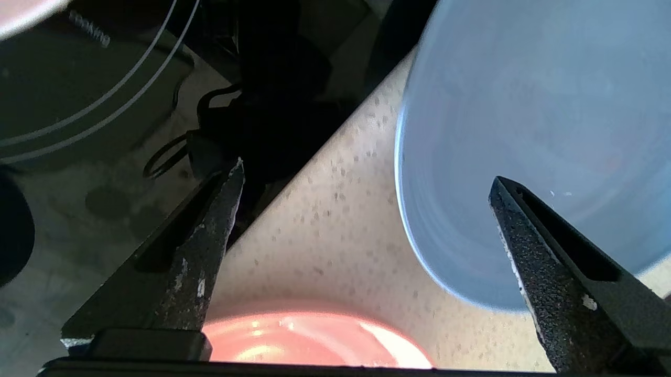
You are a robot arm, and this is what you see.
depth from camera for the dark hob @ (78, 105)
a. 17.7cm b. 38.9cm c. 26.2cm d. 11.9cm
d
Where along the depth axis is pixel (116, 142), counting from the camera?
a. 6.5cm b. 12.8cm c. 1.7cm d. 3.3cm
b
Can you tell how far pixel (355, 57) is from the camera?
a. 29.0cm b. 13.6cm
b
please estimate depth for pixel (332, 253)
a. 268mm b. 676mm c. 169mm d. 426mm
c
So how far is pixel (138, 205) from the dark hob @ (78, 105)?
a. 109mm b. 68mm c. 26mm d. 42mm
d
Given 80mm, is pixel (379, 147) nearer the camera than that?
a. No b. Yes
a
